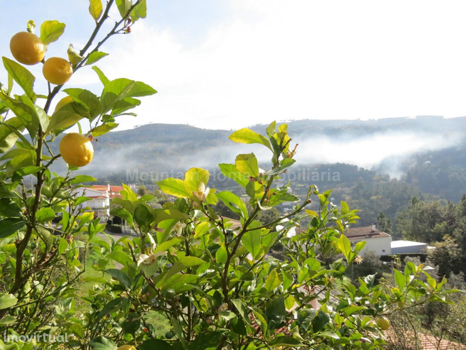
Q1. What depth does the camera see the green leaf seen at (249, 137) at (millimeters)? Number only.
A1. 694

Q2. If I drew a straight line from the yellow lemon seen at (76, 149) to the green leaf seen at (249, 137), how long would it be (millimeters)? Number only.
A2. 320

Q3. Where along the depth axis is the yellow lemon seen at (76, 149), counting from the camera (millimeters)? Number only.
A3. 685

Q4. The point at (184, 186) — depth (millimeters)? Number only.
A4. 696

